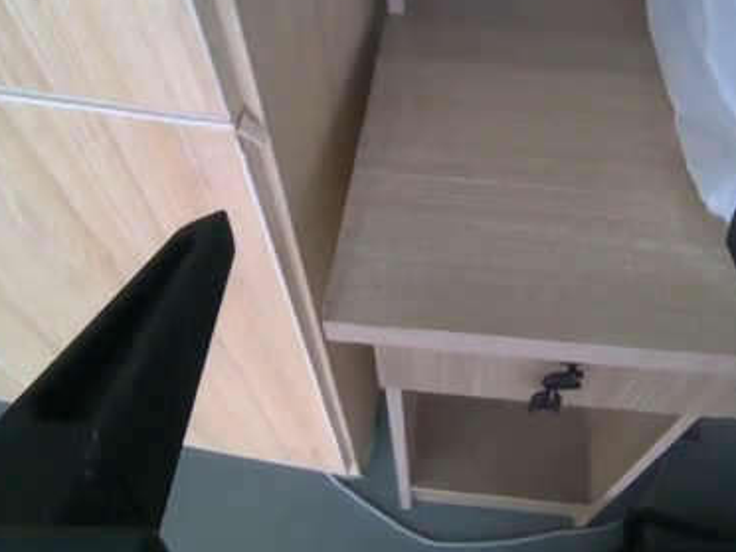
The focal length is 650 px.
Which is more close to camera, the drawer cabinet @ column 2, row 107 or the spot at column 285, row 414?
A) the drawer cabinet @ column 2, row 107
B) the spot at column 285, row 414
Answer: A
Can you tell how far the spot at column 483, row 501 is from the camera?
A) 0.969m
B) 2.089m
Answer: A
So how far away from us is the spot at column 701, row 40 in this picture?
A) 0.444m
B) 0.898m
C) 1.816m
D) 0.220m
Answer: A
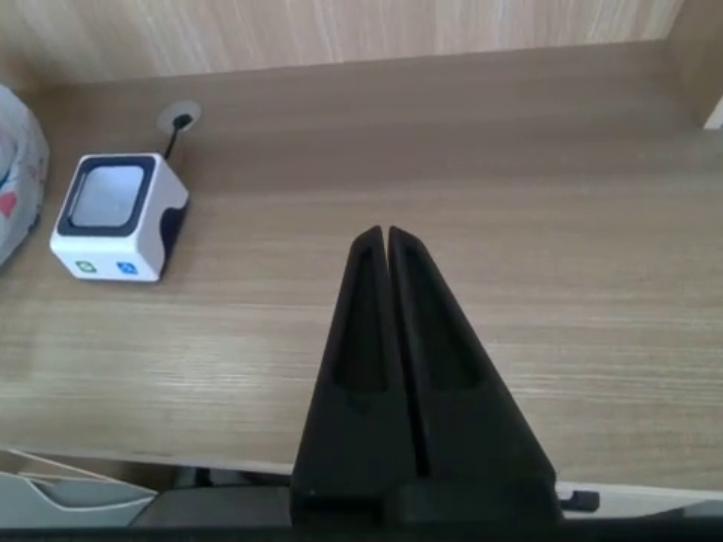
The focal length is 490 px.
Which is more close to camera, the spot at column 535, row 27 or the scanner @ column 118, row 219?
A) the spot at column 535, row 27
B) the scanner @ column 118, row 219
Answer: B
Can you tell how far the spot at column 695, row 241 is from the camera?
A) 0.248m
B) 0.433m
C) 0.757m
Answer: B
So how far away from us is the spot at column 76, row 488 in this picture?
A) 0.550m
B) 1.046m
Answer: B
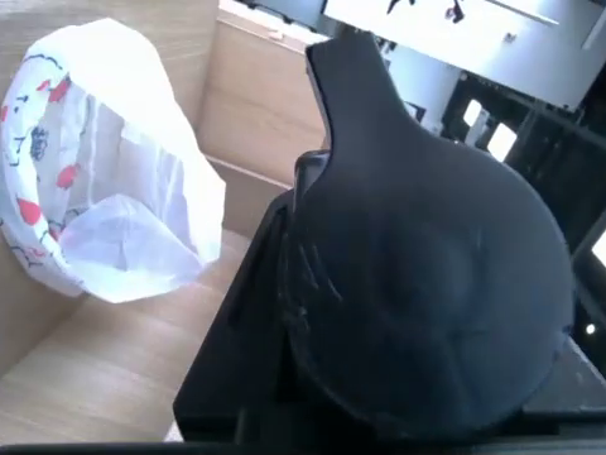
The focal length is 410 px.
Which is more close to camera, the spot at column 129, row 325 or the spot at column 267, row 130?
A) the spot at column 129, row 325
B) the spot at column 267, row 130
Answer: A
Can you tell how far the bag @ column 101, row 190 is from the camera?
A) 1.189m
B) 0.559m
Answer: B
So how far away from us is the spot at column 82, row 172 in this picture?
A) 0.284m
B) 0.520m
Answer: B
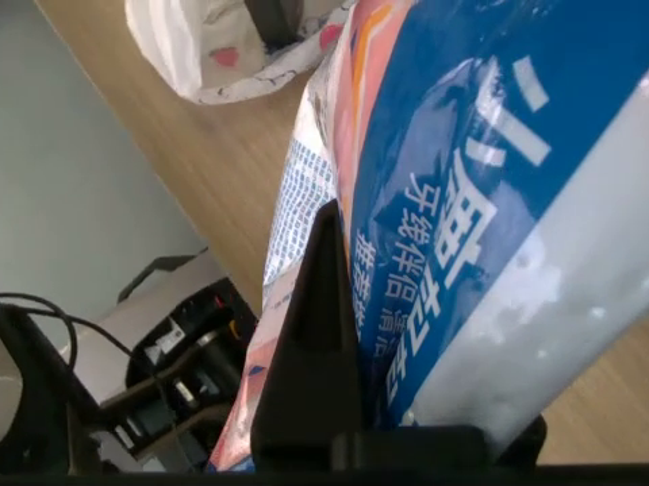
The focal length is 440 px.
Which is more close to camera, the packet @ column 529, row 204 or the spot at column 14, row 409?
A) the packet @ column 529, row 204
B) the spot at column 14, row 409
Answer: A
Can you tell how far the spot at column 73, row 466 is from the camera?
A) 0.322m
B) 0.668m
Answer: A
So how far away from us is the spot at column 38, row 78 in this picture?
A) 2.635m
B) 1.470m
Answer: B
